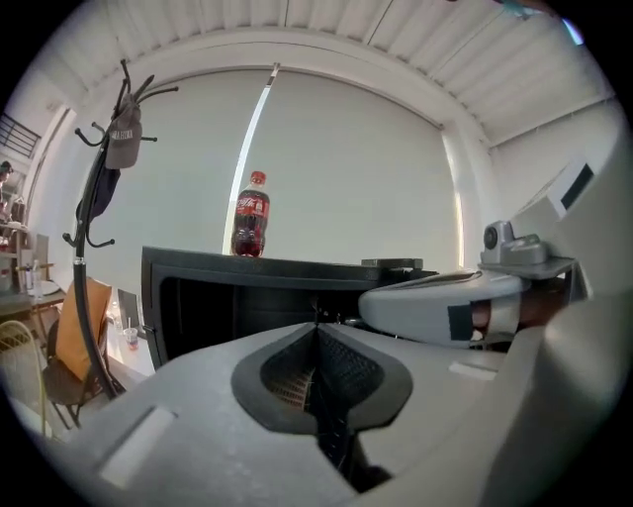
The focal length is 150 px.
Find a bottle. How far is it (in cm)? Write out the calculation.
Pixel: (250, 215)
Endpoints: (235, 211), (268, 216)
Apparent size = √((268 - 235)² + (216 - 211)²) = 33 px
True size ≈ 5.7 cm
Depth = focal length · true size / apparent size = 150 · 5.7 / 33 = 25.9 cm
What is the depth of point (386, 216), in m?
0.865
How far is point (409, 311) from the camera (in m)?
0.073
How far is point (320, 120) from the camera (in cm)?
80.1
